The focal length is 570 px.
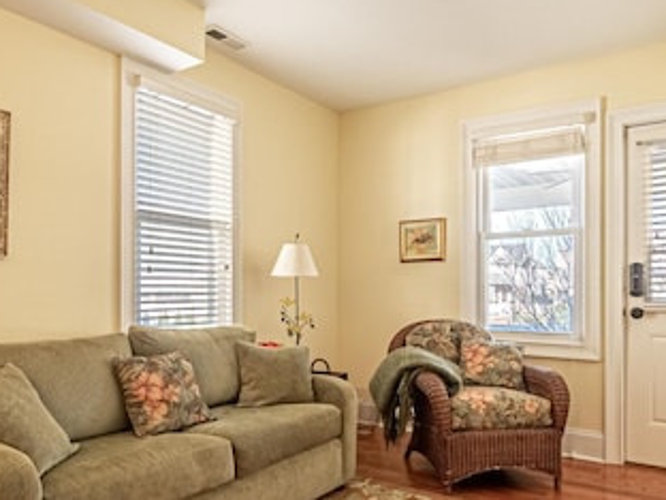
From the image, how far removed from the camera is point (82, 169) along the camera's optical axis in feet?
9.87

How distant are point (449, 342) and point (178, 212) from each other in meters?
1.93

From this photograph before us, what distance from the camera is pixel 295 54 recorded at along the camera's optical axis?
12.6ft

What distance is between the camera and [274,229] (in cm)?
422

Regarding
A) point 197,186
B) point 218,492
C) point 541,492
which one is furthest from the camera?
point 197,186

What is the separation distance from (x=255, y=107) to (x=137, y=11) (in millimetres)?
1290

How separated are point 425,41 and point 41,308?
2685 mm

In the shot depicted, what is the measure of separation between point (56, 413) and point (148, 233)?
1.33m

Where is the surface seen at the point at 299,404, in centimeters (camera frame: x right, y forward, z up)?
(-18, 293, -83)

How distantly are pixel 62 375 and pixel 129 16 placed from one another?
5.66ft

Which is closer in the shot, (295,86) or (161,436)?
(161,436)

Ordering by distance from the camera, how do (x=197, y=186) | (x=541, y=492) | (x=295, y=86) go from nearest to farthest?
1. (x=541, y=492)
2. (x=197, y=186)
3. (x=295, y=86)

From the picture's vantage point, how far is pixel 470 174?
4.30m

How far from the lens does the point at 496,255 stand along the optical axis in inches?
165

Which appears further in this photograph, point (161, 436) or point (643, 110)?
point (643, 110)

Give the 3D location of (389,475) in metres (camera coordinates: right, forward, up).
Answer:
(0.34, 3.29, -1.37)

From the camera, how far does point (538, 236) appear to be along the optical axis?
4029 mm

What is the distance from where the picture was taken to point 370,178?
4789 millimetres

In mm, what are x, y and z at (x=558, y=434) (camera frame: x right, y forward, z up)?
(1249, 3072, -1039)

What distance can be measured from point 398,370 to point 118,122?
6.85ft

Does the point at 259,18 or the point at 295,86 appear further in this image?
the point at 295,86

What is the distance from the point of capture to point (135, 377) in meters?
2.48

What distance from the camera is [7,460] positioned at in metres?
1.56
